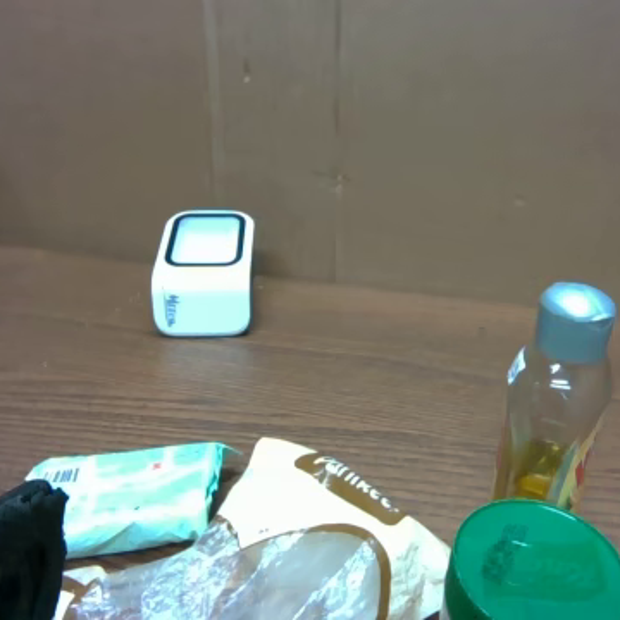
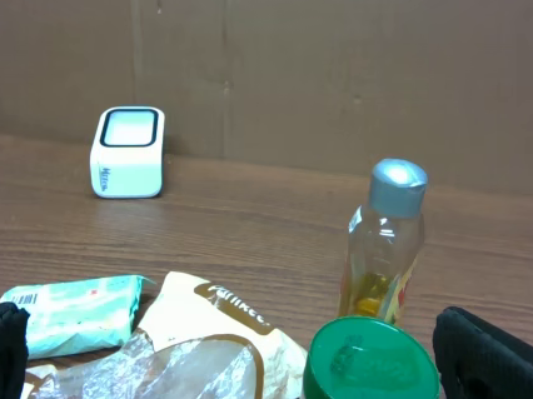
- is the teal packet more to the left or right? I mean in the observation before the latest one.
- Left
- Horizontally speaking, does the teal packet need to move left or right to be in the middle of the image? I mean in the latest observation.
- Right
